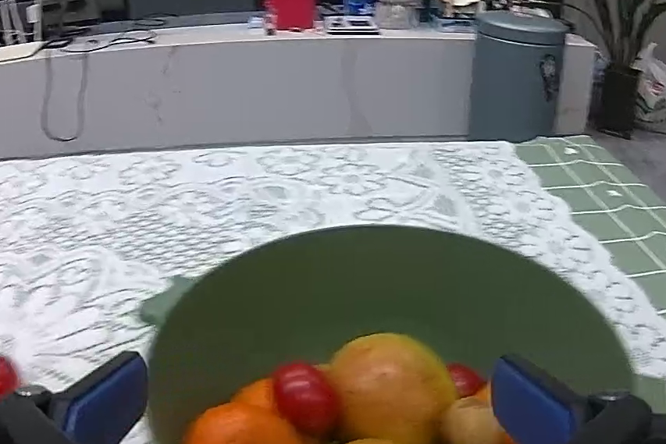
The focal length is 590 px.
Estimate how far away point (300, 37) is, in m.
1.562
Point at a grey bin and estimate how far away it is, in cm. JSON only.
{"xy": [518, 78], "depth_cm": 140.3}
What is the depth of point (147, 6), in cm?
173.6
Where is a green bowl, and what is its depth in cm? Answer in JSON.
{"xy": [393, 242], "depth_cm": 30.2}
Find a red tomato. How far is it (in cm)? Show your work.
Position in the image: (304, 398)
Opposite edges: (281, 414), (334, 388)
Span in pixels = √((334 - 281)² + (414 - 388)²) = 59 px
True span ≈ 2.4 cm
Depth = focal length × true span / span in pixels = 590 × 2.4 / 59 = 24.0 cm
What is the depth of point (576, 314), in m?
0.249
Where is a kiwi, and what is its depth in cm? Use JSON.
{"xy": [468, 429], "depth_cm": 21.6}
